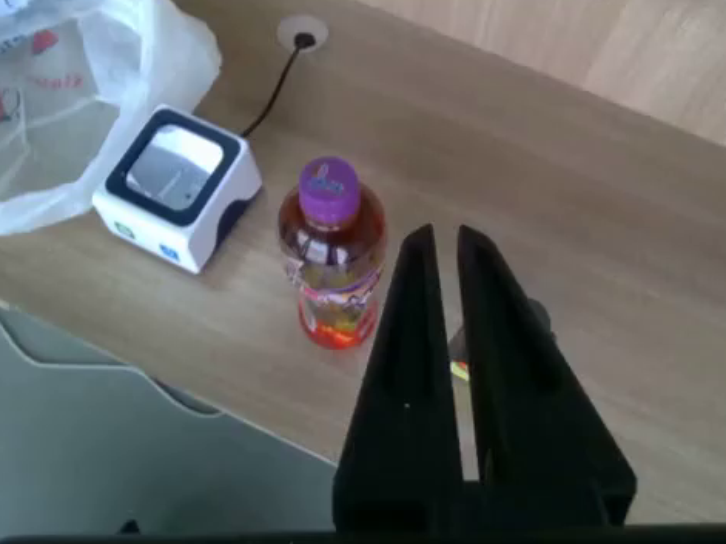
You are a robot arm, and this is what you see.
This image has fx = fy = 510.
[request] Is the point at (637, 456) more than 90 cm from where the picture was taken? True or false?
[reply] false
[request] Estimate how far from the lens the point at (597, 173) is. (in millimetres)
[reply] about 524 mm
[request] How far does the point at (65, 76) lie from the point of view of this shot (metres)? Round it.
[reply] about 0.53 m
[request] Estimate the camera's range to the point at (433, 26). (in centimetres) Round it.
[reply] about 57 cm
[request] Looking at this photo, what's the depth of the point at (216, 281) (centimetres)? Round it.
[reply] about 46 cm
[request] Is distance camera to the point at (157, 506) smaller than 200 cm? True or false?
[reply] true
